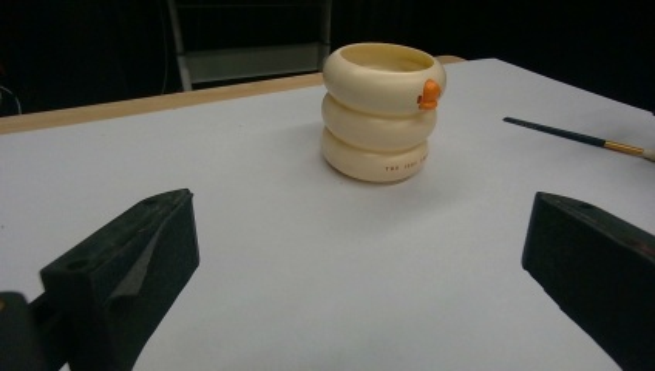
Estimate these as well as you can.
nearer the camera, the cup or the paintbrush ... the cup
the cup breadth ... 9.6 cm
